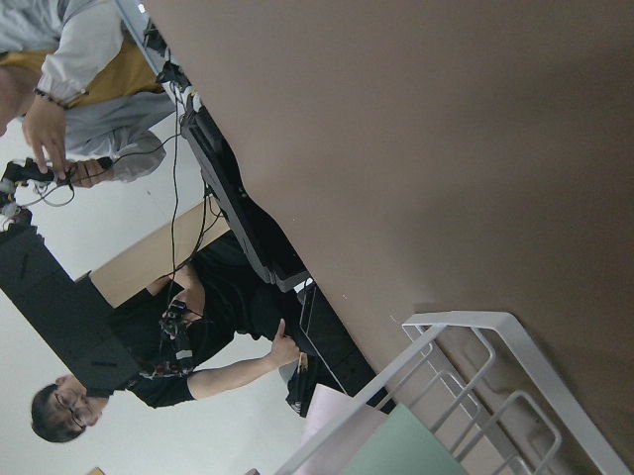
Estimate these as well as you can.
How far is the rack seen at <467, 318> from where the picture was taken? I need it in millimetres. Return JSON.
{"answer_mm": 292}
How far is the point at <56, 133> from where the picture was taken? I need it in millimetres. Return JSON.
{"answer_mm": 1094}
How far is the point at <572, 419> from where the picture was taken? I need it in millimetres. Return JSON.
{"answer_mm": 256}
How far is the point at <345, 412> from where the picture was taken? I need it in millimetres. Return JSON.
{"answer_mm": 290}
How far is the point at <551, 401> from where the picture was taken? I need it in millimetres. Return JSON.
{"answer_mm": 254}
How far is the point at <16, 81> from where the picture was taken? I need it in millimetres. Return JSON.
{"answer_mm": 1177}
